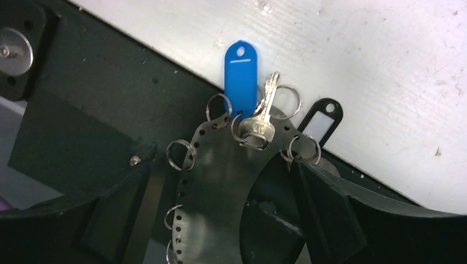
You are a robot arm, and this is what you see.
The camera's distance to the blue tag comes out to 0.15 meters.
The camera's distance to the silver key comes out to 0.15 meters.
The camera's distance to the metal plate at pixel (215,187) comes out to 0.17 meters.
